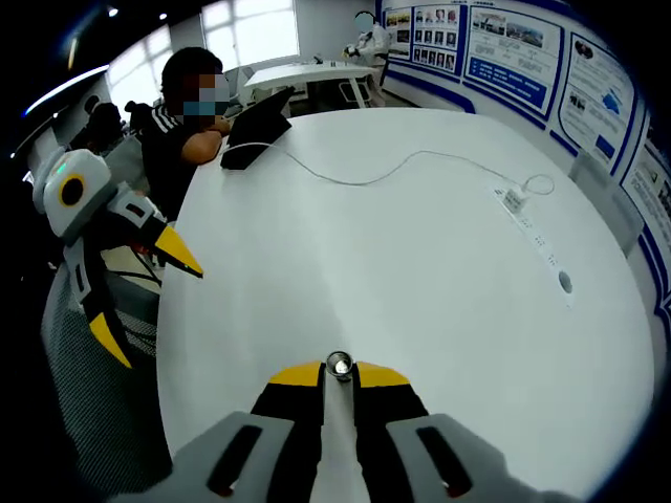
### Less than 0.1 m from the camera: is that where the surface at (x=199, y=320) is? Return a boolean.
false

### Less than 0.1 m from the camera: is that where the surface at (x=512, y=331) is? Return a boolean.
false

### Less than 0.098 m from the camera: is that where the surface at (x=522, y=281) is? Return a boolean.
false

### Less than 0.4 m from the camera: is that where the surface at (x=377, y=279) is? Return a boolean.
true

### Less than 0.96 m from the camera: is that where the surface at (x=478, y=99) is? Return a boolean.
false

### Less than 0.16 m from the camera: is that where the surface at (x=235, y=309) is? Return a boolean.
false

